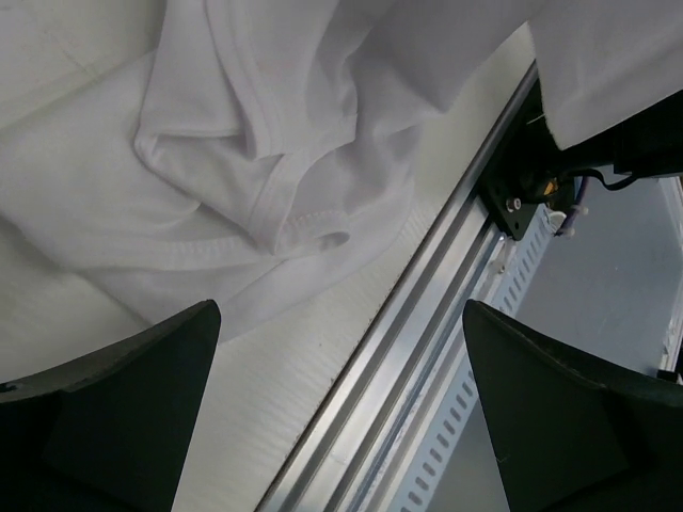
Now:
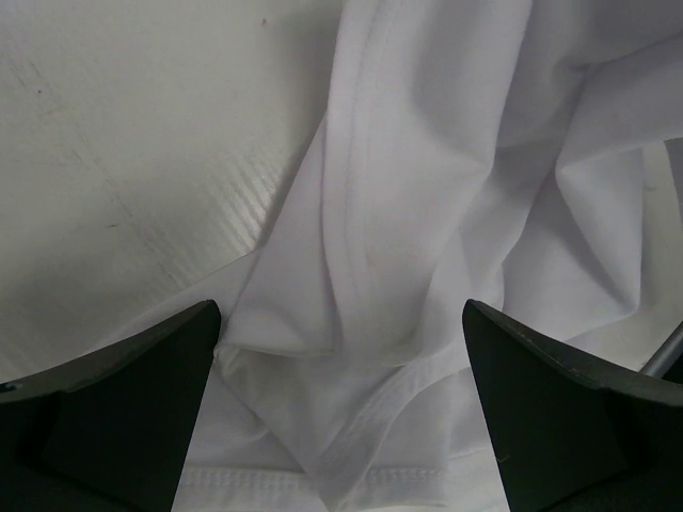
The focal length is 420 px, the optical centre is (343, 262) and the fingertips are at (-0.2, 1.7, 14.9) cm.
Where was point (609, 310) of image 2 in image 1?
[431, 109]
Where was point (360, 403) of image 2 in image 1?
[270, 170]
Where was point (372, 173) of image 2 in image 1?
out of view
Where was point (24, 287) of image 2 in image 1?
out of view
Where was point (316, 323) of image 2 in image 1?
[223, 110]
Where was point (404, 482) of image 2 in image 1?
[319, 222]
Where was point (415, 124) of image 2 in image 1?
out of view
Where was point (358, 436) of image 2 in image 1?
[274, 194]
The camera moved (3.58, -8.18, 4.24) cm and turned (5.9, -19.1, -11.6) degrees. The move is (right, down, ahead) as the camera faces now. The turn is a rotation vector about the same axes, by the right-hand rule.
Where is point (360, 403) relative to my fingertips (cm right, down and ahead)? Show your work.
Match in image 1: (270, 170)
Lens distortion: small
With the camera's turn undone = (270, 170) rotated by (-5.9, 19.1, 11.6) degrees = (426, 216)
Parallax in y = 216 - 403 = -187 px
Pixels from centre = 216 - 262 = -46 px
Depth = (focal length * move down - pixels from centre * move ahead) / parallax = (420 * (-8.18) - (-46) * 4.24) / (-187) = (-3435.6 - (-195.04)) / (-187) = -3240.56 / (-187) = 17.3 cm
Right of the camera = (x - centre x) * depth / focal length = (360 - 343) * 17.3 / 420 = 0.7 cm
Down from the camera = (y - centre y) * depth / focal length = (403 - 262) * 17.3 / 420 = 5.8 cm
From the fingertips = (right, down, depth) - fingertips = (0.7, 5.8, 17.3) - (-0.2, 1.7, 14.9) = (0.9, 4.1, 2.4) cm
Would the fingertips close on that exact spot? no
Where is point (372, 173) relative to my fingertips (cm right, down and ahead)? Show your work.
Match in image 1: out of view, so can't triangulate
Depth ≈ 16.0 cm
Right of the camera = (x - centre x) * depth / focal length = (372 - 343) * 16.0 / 420 = 1.1 cm
Down from the camera = (y - centre y) * depth / focal length = (173 - 262) * 16.0 / 420 = -3.4 cm
From the fingertips = (right, down, depth) - fingertips = (1.1, -3.4, 16.0) - (-0.2, 1.7, 14.9) = (1.3, -5.1, 1.1) cm
Would the fingertips close on that exact spot? no
